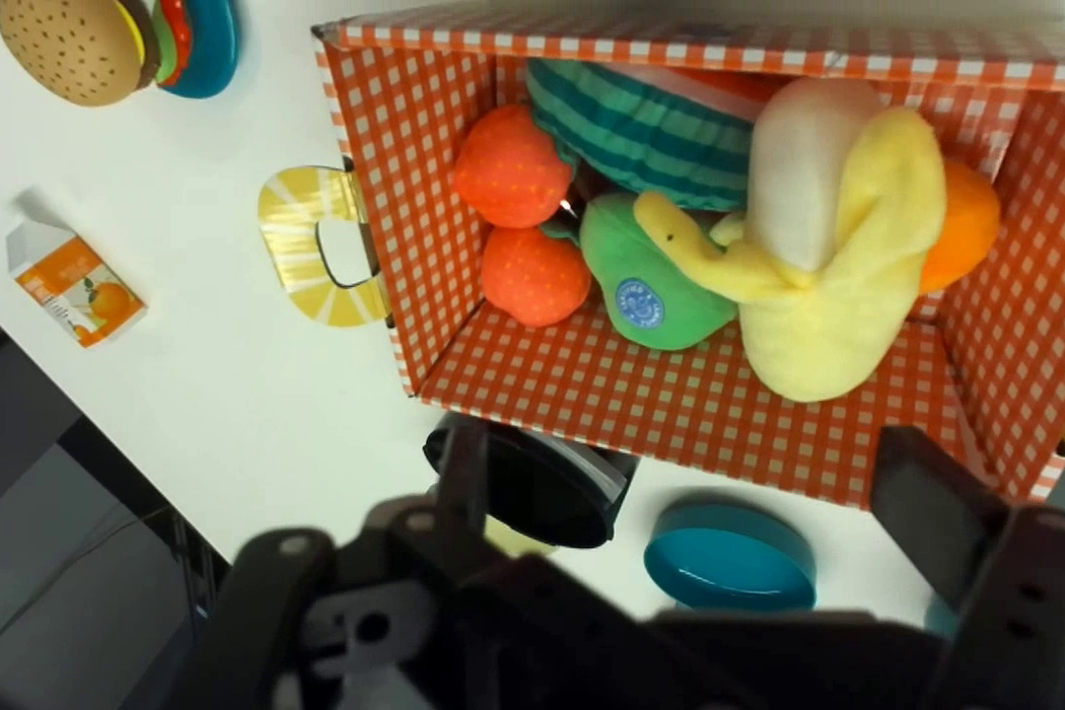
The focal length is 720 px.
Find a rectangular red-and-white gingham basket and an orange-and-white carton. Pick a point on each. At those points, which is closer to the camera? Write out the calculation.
Rectangular red-and-white gingham basket: at (416, 187), depth ≈ 30.8 cm
Orange-and-white carton: at (81, 283), depth ≈ 53.8 cm
Depths: 30.8 < 53.8
Closer to the camera: rectangular red-and-white gingham basket
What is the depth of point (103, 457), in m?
2.616
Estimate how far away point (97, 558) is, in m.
2.664
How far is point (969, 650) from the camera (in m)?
0.079
